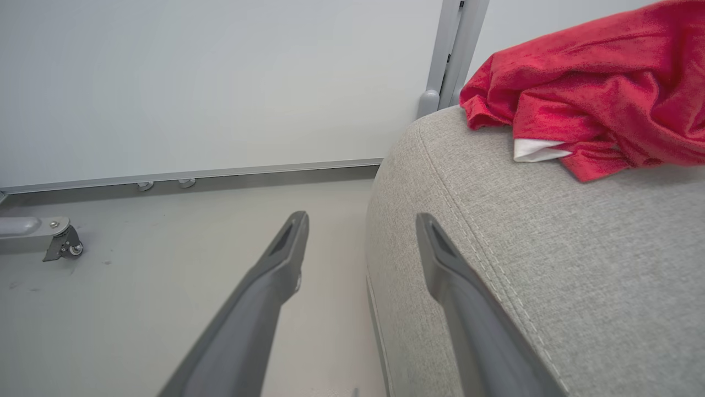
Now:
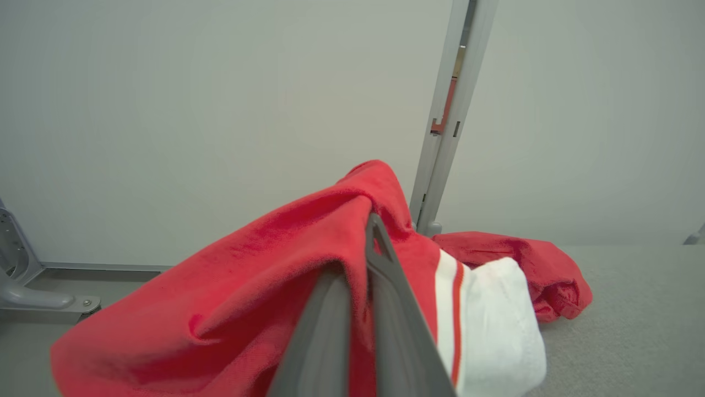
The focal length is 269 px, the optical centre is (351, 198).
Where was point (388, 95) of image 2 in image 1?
out of view
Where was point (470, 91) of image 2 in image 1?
out of view
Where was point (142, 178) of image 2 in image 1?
[64, 59]
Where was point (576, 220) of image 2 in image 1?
hidden
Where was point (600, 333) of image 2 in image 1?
out of view
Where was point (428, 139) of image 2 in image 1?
out of view
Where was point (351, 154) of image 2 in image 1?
out of view
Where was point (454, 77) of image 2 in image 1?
out of view
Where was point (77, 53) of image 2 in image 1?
out of view
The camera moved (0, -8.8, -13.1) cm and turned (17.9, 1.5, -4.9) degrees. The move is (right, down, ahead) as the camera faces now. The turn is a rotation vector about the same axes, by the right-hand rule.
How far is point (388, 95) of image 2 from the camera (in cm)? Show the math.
Same point in image 1: out of view, so can't triangulate
Depth ~ 55.3 cm
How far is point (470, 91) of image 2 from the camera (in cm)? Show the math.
Same point in image 1: out of view, so can't triangulate
Depth ~ 56.6 cm
